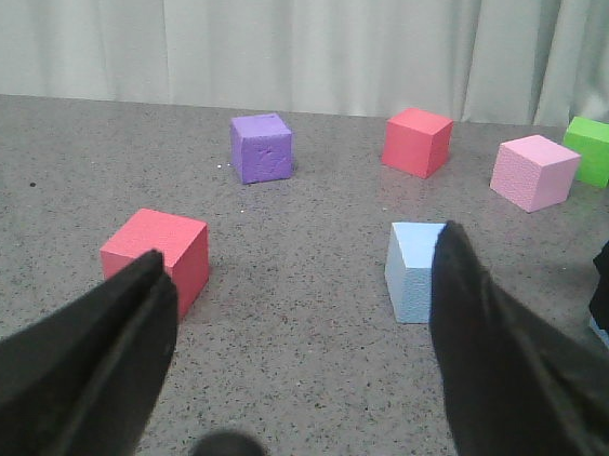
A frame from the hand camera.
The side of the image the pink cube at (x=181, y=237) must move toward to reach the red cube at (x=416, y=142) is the right.
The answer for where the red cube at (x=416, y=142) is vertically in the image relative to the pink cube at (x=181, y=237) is up.
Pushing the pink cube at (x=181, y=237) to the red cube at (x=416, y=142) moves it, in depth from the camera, farther
